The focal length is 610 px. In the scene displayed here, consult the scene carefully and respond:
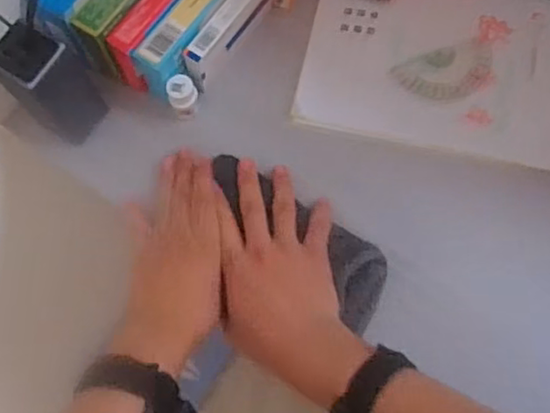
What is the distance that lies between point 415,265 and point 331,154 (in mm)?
126

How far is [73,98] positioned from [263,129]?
7.17 inches

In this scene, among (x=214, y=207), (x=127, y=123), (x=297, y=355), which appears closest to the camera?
(x=297, y=355)

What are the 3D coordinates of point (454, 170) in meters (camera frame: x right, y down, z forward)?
(0.161, -0.034, 0.561)

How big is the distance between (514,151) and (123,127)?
362 mm

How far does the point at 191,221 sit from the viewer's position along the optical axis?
1.700 feet

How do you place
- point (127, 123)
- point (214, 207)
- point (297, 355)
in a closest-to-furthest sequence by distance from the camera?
point (297, 355)
point (214, 207)
point (127, 123)

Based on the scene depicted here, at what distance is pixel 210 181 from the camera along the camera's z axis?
1.759ft

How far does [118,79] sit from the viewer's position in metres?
0.56

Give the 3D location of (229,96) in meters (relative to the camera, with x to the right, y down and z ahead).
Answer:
(-0.044, -0.106, 0.581)

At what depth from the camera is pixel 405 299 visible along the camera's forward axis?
22.70 inches

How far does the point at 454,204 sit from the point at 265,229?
0.589 ft

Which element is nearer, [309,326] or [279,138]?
[309,326]

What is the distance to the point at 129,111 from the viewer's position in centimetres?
57.9

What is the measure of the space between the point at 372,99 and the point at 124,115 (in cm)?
23.7

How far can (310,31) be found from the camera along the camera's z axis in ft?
1.93

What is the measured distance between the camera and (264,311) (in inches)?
19.13

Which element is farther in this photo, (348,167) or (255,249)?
(348,167)

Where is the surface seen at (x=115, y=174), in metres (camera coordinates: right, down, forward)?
(-0.158, -0.032, 0.603)

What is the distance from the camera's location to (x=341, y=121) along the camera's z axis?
22.33 inches

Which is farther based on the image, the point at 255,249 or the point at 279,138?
the point at 279,138

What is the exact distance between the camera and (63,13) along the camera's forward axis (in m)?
0.49

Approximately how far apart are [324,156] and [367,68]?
0.10 m
